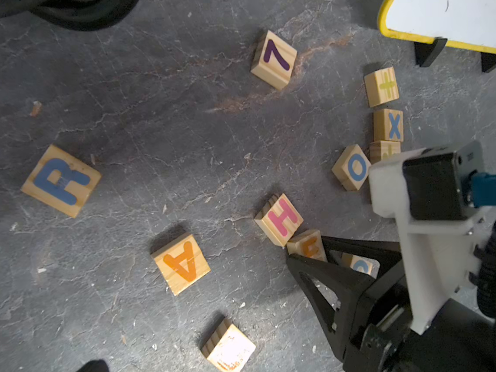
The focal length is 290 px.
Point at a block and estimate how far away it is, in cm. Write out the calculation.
Position in the image: (61, 183)
Edges: (48, 204), (75, 158)
Size in the image = sqrt((75 - 48)^2 + (204 - 158)^2) = 53 px
Physical size ≈ 2.9 cm
Depth = focal length * physical size / size in the image = 290 * 2.9 / 53 = 15.9 cm
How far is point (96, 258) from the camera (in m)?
0.188
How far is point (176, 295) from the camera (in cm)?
19.8
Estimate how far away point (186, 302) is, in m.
0.216
